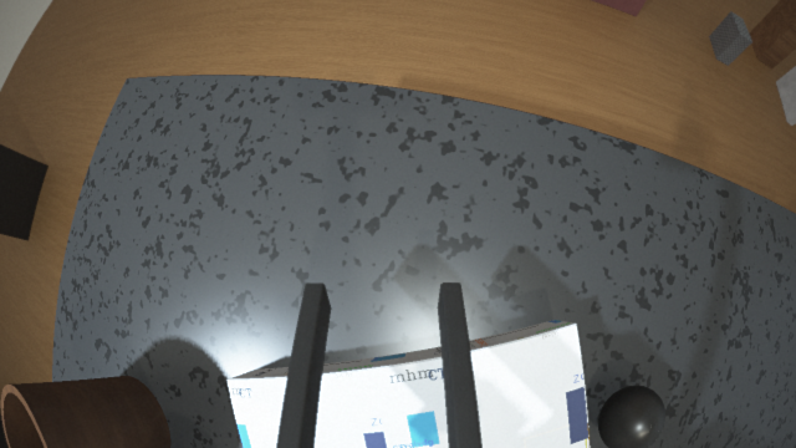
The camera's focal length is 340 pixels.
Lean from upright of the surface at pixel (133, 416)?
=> approx. 3°
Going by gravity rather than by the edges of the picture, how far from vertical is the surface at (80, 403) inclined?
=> approx. 2°
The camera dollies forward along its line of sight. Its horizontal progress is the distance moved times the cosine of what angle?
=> approx. 77°
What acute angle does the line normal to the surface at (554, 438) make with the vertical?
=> approx. 0°
